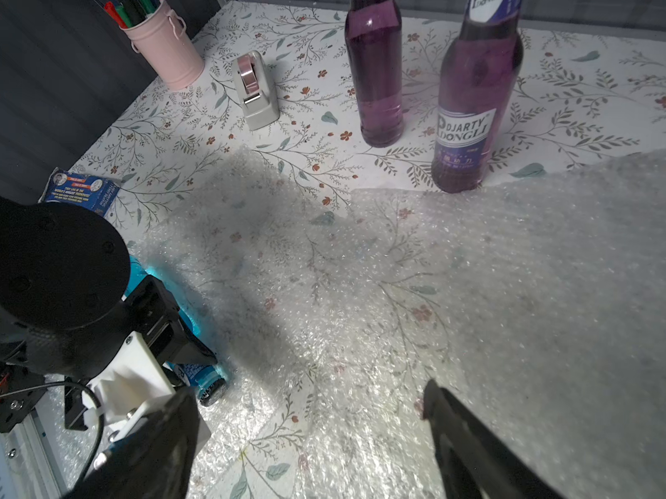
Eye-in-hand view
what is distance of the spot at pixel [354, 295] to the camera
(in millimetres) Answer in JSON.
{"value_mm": 300}

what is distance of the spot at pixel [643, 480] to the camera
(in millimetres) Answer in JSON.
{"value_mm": 204}

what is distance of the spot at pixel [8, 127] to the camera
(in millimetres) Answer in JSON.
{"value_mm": 464}

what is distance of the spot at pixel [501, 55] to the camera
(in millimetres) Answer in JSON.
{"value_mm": 192}

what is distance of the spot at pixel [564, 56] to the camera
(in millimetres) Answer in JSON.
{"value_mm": 358}

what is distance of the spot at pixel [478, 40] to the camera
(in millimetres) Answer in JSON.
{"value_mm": 189}

